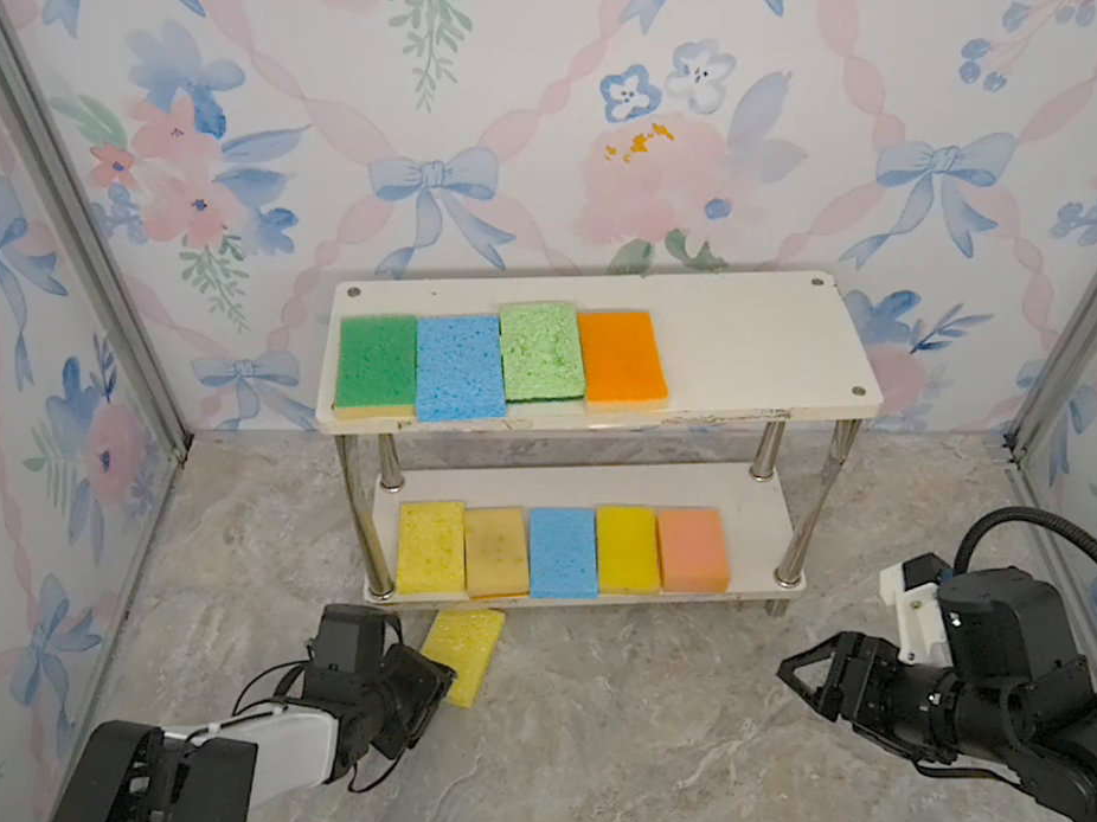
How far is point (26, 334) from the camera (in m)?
0.92
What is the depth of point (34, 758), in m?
0.94
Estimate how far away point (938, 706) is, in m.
0.60
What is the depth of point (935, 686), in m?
0.61
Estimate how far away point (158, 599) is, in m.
1.06
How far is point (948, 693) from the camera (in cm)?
59.6
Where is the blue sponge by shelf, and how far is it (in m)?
(461, 367), 0.782 m
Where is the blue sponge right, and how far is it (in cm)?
(563, 543), 101.9 cm
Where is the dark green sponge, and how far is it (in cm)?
(376, 368), 77.0 cm
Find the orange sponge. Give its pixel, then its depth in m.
(623, 368), 0.778 m
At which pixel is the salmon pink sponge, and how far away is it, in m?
(693, 544), 1.012 m
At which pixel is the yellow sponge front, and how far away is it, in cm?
(628, 557), 100.1 cm
